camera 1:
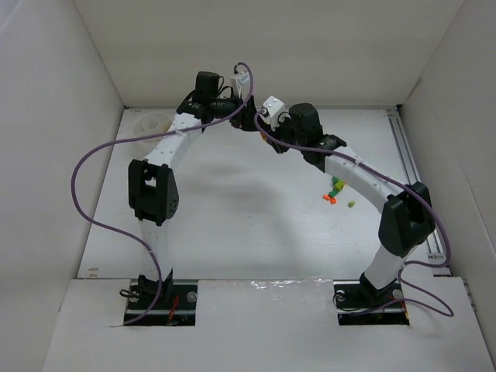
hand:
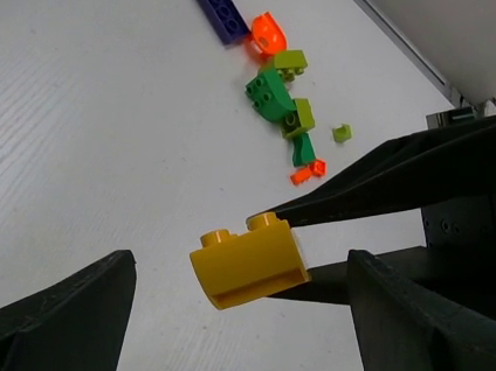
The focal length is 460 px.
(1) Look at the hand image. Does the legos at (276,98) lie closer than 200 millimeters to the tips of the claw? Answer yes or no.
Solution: no
